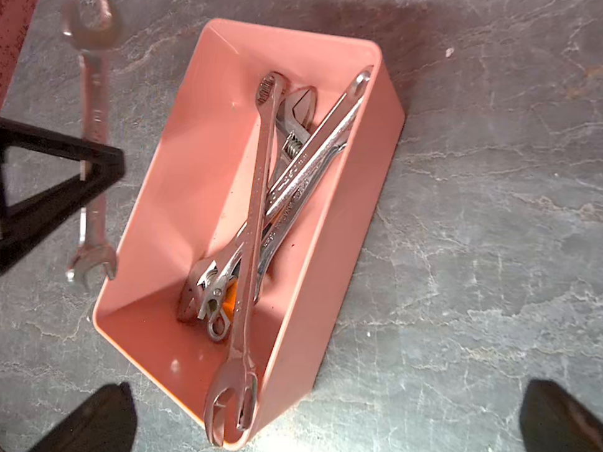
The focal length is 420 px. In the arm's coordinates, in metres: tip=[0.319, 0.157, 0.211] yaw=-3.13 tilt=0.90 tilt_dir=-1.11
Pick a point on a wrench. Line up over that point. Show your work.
Wrench: at (235, 381)
Going straight down, the gripper lands at: (475, 355)
Gap right in the image ≈ -0.115 m
Gap up in the image ≈ -0.013 m
Image right, in the arm's axes = (cos(yaw), sin(yaw)) = (cos(-3.13), sin(-3.13)) = (-1.000, -0.012)
Image up, in the arm's axes = (-sin(yaw), cos(yaw)) = (0.012, -1.000)
Move = gap right × image right + gap up × image up = -0.115 × (-1.000, -0.012) + (-0.013) × (0.012, -1.000) = (0.115, 0.014) m
New position = tip + move = (0.319, 0.157) + (0.115, 0.014) = (0.434, 0.171) m
Distance to move = √(0.115² + 0.014²) = 0.116 m
Lined up before moving (within 0.02 m)? 0.116 ≥ 0.02, so no
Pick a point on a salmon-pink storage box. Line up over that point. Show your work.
Salmon-pink storage box: at (189, 210)
Going straight down, the gripper lands at: (475, 355)
Gap right in the image ≈ -0.215 m
Gap up in the image ≈ 0.099 m
Image right, in the arm's axes = (cos(yaw), sin(yaw)) = (cos(-3.13), sin(-3.13)) = (-1.000, -0.012)
Image up, in the arm's axes = (-sin(yaw), cos(yaw)) = (0.012, -1.000)
Move = gap right × image right + gap up × image up = -0.215 × (-1.000, -0.012) + 0.099 × (0.012, -1.000) = (0.216, -0.096) m
New position = tip + move = (0.319, 0.157) + (0.216, -0.096) = (0.535, 0.061) m
Distance to move = √(0.216² + (-0.096)²) = 0.236 m
Lined up before moving (within 0.02 m)? 0.236 ≥ 0.02, so no
